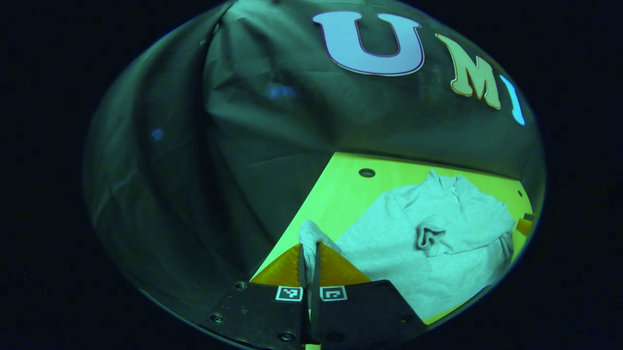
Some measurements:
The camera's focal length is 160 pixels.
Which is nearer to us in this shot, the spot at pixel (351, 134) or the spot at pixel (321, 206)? the spot at pixel (321, 206)
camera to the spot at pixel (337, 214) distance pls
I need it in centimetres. around 34.3 cm
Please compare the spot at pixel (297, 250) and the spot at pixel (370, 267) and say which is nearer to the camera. the spot at pixel (297, 250)
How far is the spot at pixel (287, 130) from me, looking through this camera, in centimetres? around 49.7 cm
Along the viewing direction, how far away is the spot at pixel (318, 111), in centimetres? around 44.3 cm
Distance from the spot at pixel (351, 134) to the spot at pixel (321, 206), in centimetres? around 28.6 cm
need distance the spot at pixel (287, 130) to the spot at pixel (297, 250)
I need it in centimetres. around 45.9 cm
